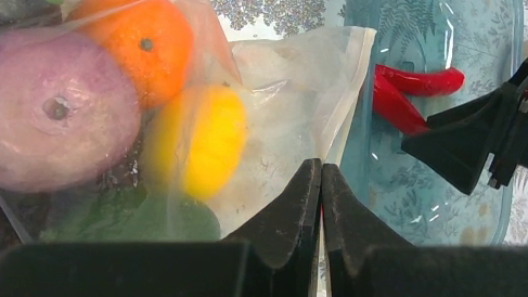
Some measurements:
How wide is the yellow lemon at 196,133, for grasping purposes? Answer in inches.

Approximately 2.5in.

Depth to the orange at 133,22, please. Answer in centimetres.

It's roughly 24.5cm from the lens.

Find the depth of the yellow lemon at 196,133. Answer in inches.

Estimated at 10.6in.

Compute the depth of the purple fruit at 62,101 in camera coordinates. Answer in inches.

It's roughly 7.9in from the lens.

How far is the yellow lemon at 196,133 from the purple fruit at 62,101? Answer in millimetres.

Roughly 83mm.

